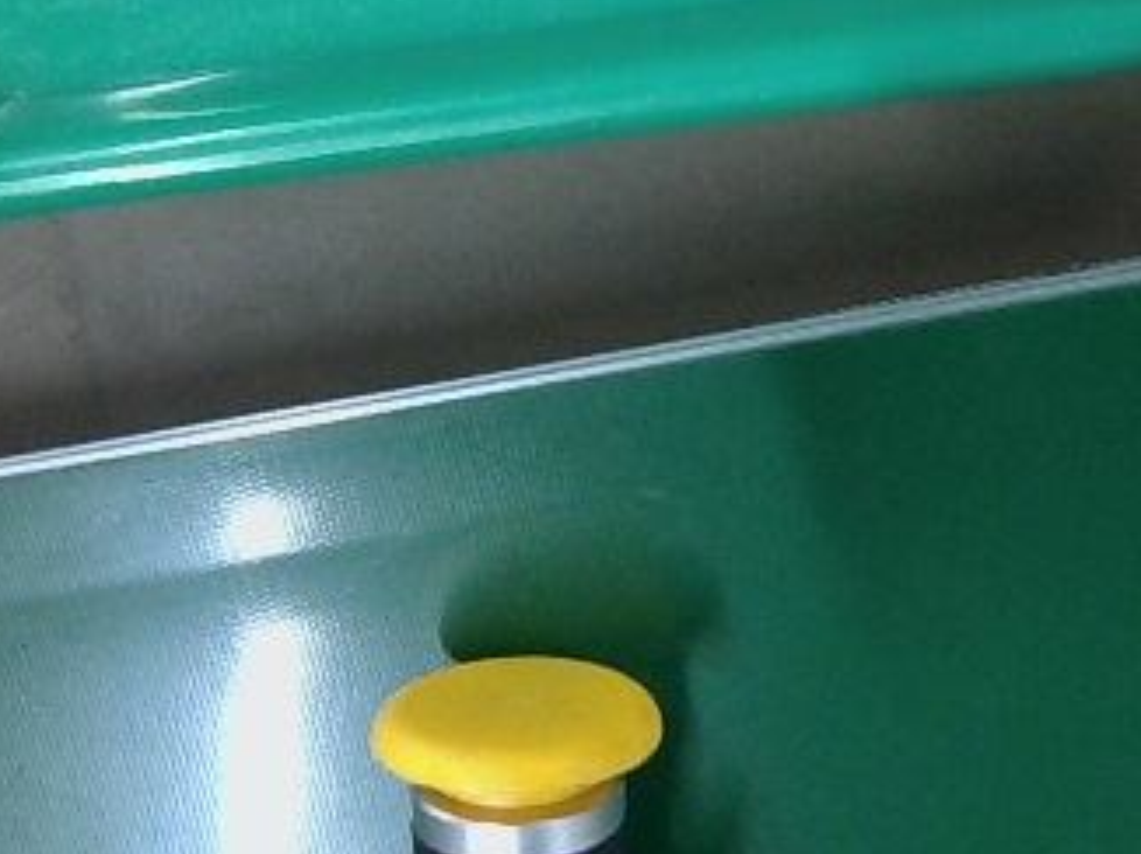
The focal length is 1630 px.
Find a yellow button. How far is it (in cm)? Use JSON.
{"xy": [505, 729], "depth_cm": 22.0}
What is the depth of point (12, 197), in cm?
26.6
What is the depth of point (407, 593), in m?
0.24
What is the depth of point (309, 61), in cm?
28.4
